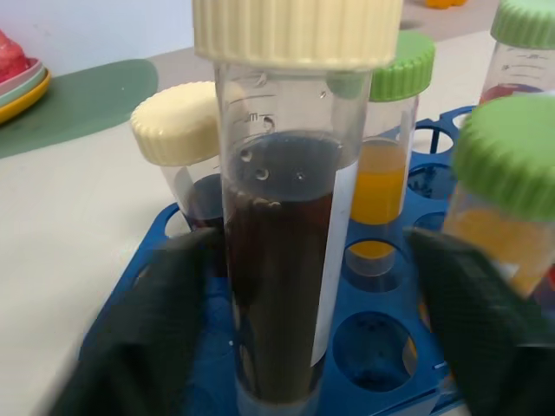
Input: From the camera's point of view, which is nearer: pixel (160, 163) or pixel (80, 66)?
Output: pixel (160, 163)
Input: Pixel (263, 207) and pixel (375, 199): which is further from the camera?
Output: pixel (375, 199)
Input: Point to a dark-filled tube.
Output: (283, 261)
